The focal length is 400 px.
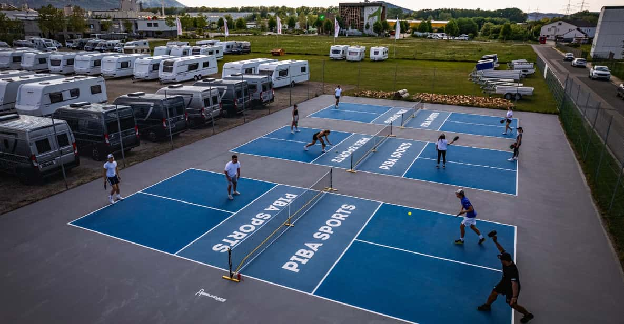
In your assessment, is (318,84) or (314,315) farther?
(318,84)

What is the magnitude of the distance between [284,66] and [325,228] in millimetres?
28314

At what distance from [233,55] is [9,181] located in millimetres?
56587

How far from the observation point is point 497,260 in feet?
38.4

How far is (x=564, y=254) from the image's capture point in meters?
12.0

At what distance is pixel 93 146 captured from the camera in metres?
19.1

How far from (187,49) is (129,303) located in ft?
169

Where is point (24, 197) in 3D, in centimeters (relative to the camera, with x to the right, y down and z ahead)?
(-1100, 136, 1531)

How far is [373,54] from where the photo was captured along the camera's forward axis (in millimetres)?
64750

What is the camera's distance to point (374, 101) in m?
35.4

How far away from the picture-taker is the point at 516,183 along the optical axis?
1745cm

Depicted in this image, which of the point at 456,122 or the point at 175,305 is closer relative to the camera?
the point at 175,305

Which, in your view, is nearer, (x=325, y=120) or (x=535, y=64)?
(x=325, y=120)

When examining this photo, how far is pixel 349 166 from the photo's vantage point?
19156 millimetres

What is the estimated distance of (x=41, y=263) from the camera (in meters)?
11.1

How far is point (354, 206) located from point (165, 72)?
3230cm

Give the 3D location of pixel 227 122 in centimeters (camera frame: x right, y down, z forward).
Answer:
(-585, -274, 2759)

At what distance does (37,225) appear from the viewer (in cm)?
1332

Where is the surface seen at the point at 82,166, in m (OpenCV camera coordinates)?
(-10.72, 0.21, 18.72)

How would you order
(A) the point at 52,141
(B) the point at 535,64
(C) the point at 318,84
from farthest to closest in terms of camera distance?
1. (B) the point at 535,64
2. (C) the point at 318,84
3. (A) the point at 52,141

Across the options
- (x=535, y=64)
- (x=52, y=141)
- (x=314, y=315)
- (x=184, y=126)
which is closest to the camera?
(x=314, y=315)

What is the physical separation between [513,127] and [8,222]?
27644 millimetres

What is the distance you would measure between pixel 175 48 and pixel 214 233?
159 ft
